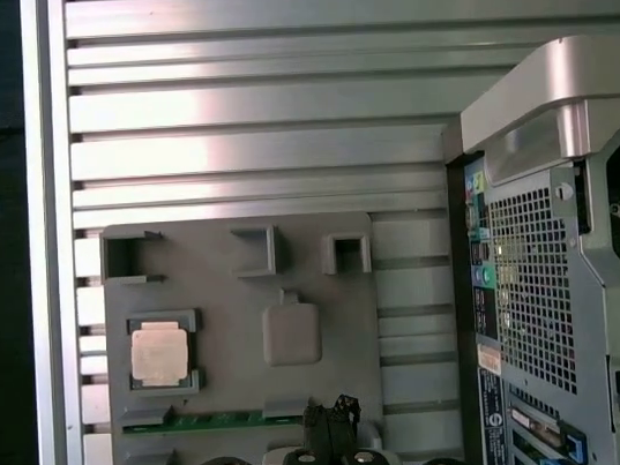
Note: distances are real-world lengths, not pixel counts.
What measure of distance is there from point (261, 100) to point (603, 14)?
0.303 meters

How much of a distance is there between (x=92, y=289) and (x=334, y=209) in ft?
0.683

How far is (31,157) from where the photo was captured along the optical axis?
0.372m

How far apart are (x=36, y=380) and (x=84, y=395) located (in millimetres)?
42

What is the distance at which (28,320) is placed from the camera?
117.3cm

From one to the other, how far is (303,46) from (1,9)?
126.4 centimetres

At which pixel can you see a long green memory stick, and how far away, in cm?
(221, 421), 34.4 cm

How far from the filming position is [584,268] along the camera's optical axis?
0.734ft

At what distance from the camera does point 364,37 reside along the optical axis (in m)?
0.389

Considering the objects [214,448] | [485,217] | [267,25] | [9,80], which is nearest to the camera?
[485,217]

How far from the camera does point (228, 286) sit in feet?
1.201

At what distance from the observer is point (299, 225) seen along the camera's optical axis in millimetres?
372

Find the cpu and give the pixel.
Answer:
(158,350)

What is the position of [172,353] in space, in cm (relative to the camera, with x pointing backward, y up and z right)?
(-34.6, -9.3, -10.6)

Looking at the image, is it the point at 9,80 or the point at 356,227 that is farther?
the point at 9,80

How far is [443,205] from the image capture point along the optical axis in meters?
0.384

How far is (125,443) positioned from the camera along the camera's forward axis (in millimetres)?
354

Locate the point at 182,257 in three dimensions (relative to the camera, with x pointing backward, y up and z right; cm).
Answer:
(-36.6, -2.1, -10.2)

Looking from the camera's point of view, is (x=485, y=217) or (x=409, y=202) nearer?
(x=485, y=217)
